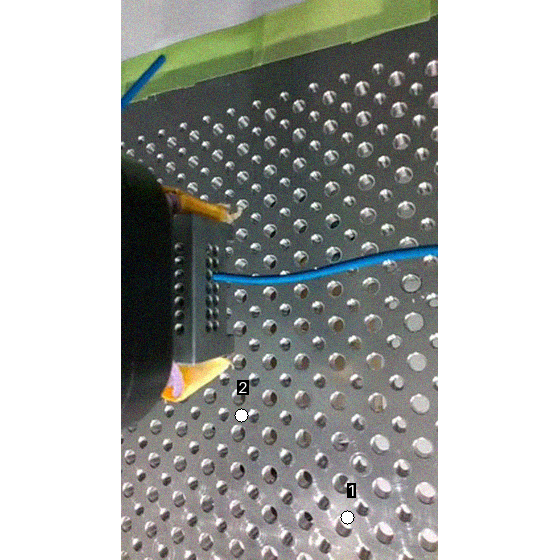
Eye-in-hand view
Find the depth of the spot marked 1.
about 7.9 inches
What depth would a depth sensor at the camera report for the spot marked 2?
about 9.2 inches
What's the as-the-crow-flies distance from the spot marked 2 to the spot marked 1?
about 3.0 inches
